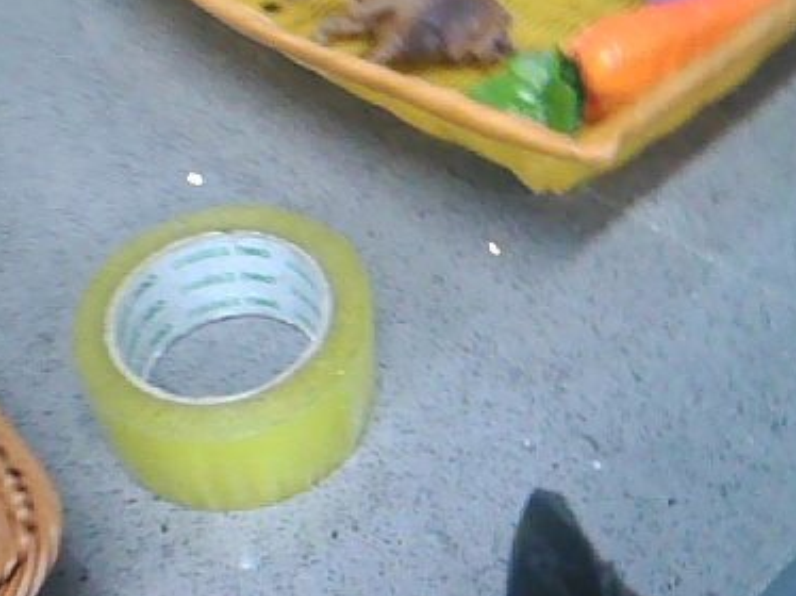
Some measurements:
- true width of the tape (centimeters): 10.5
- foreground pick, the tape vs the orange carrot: tape
